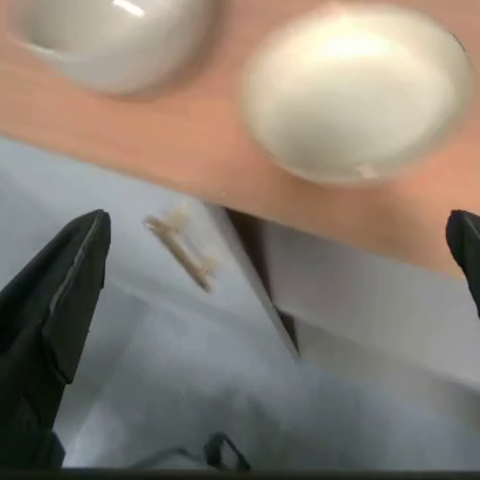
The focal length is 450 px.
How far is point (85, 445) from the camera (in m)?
1.05
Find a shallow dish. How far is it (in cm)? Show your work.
Location: (356, 88)
Opposite edges: (278, 164), (426, 16)
Span in the image = sqrt((426 - 278)**2 + (164 - 16)**2) = 209 px
Physical span ~ 14.7 cm
Depth = focal length * physical span / span in the image = 450 * 14.7 / 209 = 31.7 cm
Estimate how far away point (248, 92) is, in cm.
33.3
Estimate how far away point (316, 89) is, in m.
0.33
